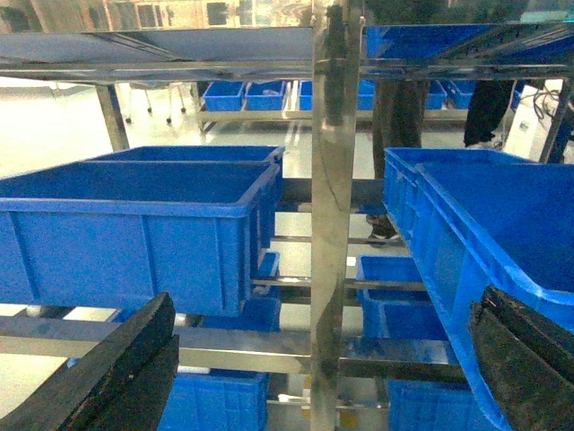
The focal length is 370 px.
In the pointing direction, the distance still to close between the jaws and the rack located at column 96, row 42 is 14 in.
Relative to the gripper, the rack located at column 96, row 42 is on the left.
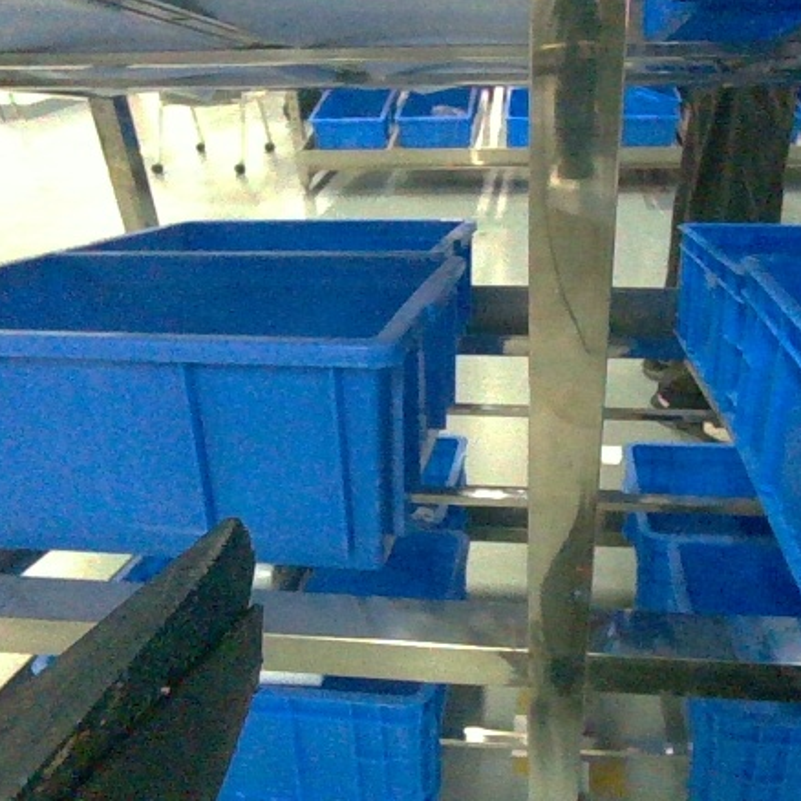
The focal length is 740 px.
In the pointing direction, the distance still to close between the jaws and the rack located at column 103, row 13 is 14 in.
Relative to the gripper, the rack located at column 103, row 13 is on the left.
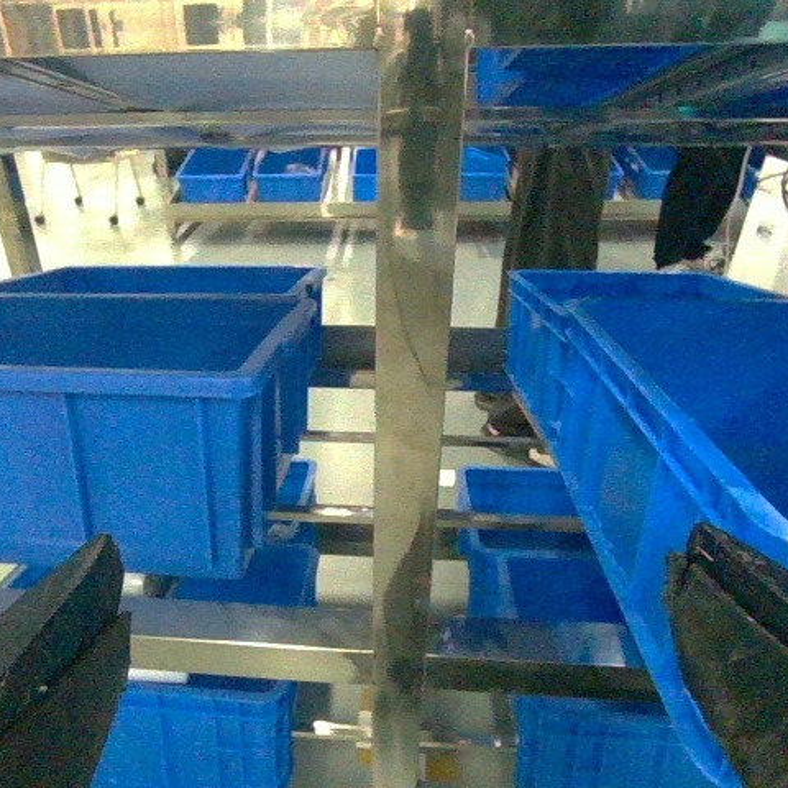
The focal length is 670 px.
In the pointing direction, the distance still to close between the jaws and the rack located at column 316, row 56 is 11 in.
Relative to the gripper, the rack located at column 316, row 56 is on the left.
